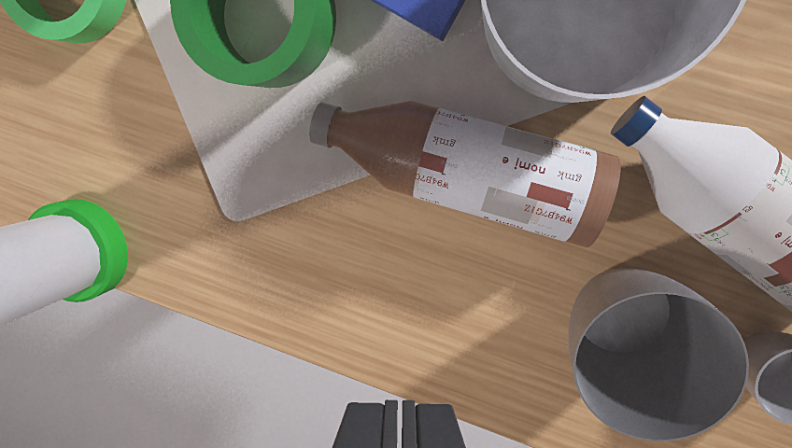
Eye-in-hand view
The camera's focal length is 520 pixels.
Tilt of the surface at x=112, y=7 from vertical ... 0 degrees
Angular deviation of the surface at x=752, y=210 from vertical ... 81 degrees
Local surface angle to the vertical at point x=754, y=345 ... 12 degrees
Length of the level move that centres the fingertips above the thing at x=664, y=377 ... 14.4 cm
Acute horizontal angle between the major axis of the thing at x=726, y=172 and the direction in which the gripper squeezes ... 36 degrees
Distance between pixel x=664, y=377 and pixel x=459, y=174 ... 20.1 cm
